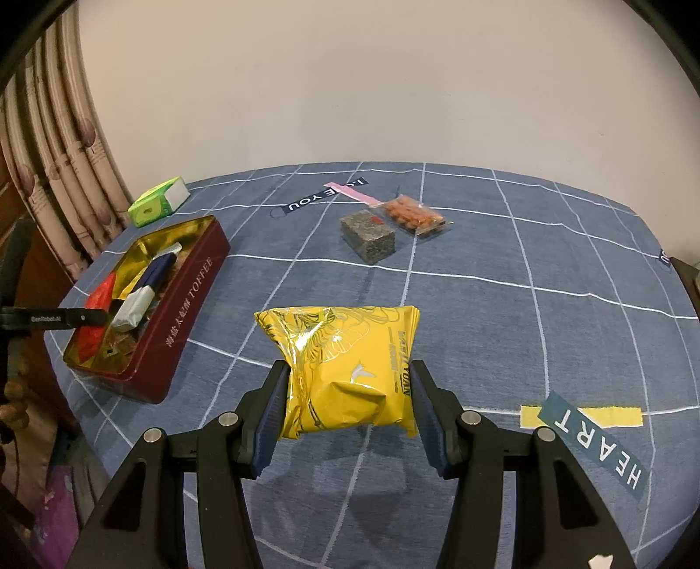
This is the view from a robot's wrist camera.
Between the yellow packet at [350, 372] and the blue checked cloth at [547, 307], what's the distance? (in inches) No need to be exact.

8

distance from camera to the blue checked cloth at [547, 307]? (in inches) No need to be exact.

8

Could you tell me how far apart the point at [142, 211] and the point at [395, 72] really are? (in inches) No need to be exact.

24

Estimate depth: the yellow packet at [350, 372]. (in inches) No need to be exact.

4

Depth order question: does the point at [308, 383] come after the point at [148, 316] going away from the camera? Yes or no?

No.

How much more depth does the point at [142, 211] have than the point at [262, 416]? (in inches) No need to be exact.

15

